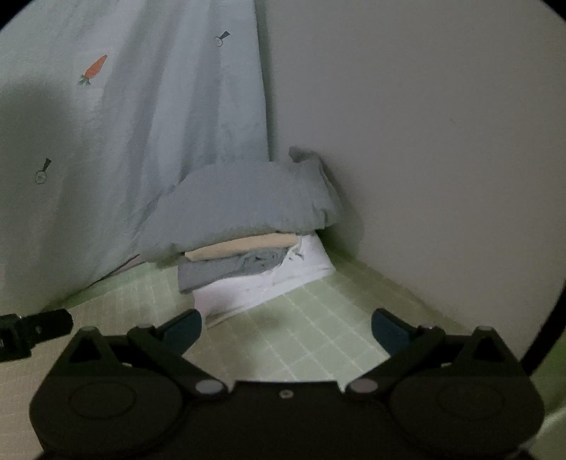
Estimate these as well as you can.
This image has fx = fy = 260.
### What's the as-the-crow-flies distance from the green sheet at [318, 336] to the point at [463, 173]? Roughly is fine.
Roughly 0.31 m.

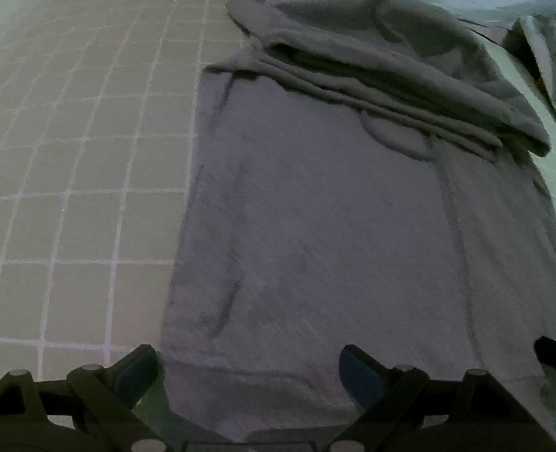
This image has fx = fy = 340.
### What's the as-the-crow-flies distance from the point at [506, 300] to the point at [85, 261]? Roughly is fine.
Roughly 0.24 m.

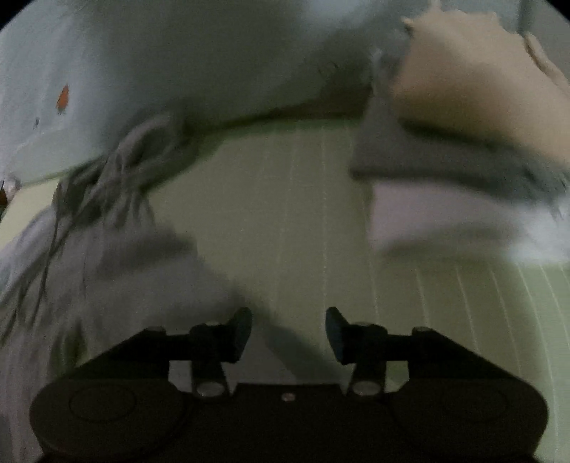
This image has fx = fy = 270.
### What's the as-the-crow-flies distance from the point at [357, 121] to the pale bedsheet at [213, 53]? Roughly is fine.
Roughly 0.25 m.

